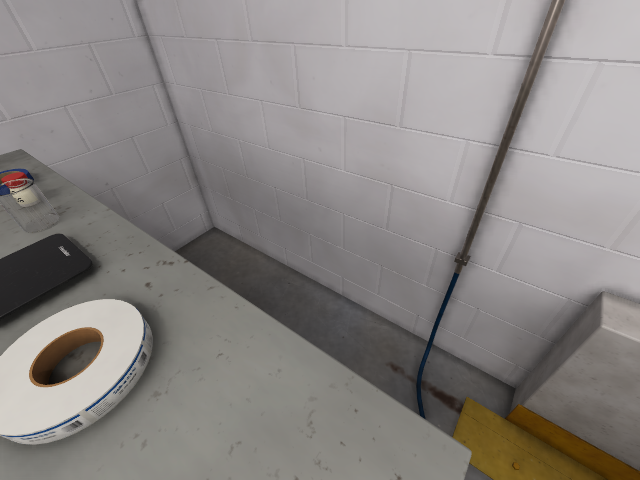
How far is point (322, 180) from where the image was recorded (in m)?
1.225

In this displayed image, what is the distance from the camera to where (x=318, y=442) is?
0.323m

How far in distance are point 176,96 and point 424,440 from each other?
1769 millimetres

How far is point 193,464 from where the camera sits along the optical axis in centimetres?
31.3

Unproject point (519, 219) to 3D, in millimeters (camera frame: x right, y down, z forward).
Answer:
(566, -58, 839)

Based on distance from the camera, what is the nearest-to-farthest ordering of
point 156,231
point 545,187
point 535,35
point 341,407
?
point 341,407 < point 535,35 < point 545,187 < point 156,231

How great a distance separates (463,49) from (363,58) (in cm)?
27.4

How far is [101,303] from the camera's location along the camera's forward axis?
1.456 ft

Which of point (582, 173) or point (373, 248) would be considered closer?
point (582, 173)

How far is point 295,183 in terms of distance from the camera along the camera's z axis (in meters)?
1.338

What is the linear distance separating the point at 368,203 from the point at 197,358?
0.874m

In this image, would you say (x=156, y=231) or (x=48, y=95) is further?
(x=156, y=231)

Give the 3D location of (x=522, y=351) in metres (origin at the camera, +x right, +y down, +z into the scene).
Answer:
(0.742, 0.409, 1.083)

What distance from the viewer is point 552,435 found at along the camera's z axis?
1.017 metres

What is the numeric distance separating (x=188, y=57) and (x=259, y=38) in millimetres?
476

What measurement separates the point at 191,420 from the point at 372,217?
947mm

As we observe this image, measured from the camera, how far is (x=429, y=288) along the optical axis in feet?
3.911

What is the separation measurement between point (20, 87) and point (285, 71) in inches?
40.48

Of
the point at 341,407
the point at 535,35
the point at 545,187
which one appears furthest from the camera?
the point at 545,187

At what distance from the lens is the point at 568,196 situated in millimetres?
738

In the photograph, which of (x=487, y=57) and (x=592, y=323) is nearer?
(x=487, y=57)

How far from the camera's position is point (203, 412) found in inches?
13.84

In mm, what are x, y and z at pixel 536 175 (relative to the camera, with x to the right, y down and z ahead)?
(553, -165, 755)
